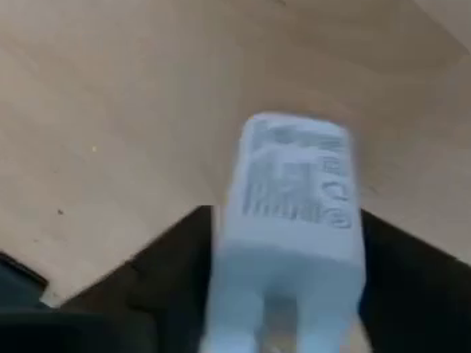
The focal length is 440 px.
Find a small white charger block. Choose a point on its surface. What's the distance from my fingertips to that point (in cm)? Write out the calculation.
Where the fingertips would meet: pixel (276, 223), depth ≈ 10.9 cm
Small white charger block: pixel (287, 239), depth ≈ 7.8 cm
Ahead = object depth - fingertip depth = 7.8 - 10.9 = -3.1 cm
Right of the fingertips ≈ -0.1 cm
Down from the fingertips ≈ -0.2 cm
Distance = √(ahead² + right² + down²) = √((-3.1)² + (-0.1)² + (-0.2)²) = 3.1 cm
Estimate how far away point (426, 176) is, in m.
0.115
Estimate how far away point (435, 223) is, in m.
0.123
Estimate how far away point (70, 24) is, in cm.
11.7
